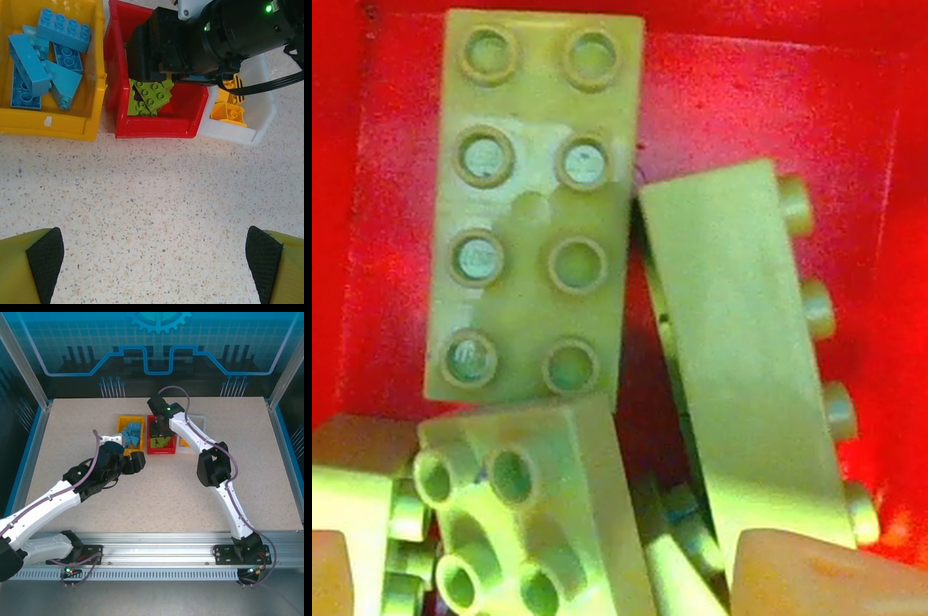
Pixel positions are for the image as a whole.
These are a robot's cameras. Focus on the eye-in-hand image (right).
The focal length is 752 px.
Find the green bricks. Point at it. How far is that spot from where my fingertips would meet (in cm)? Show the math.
Where the fingertips would meet: at (540, 566), depth ~ 9.3 cm
Green bricks: at (530, 205), depth ~ 11.7 cm
Ahead = object depth - fingertip depth = 11.7 - 9.3 = 2.4 cm
Right of the fingertips ~ -0.1 cm
Down from the fingertips ~ -4.8 cm
Total distance = sqrt(ahead**2 + right**2 + down**2) = sqrt(2.4**2 + (-0.1)**2 + (-4.8)**2) = 5.4 cm
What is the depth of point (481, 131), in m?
0.115
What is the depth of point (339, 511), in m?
0.112
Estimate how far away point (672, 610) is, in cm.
11.1
